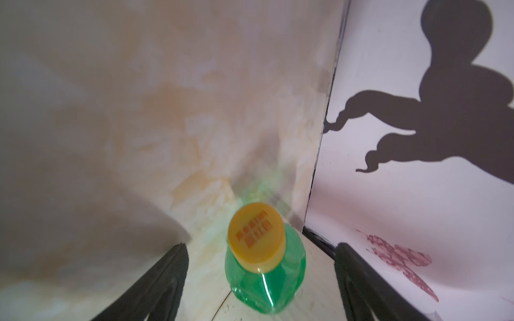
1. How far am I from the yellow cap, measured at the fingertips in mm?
About 16 mm.
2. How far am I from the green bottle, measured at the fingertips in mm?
About 10 mm.
